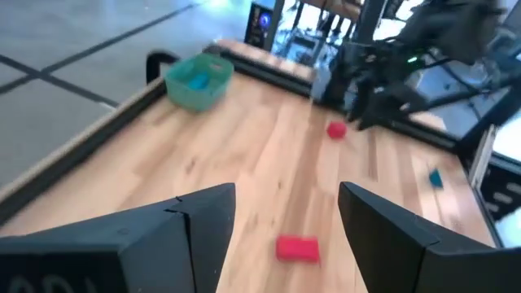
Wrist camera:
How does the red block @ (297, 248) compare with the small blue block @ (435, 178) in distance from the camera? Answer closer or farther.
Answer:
Closer.
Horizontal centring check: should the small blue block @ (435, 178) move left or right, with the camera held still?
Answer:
Left.
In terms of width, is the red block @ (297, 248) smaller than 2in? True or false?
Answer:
True.
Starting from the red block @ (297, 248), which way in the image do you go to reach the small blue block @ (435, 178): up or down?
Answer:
Up.
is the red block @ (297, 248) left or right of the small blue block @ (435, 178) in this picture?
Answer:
Left.
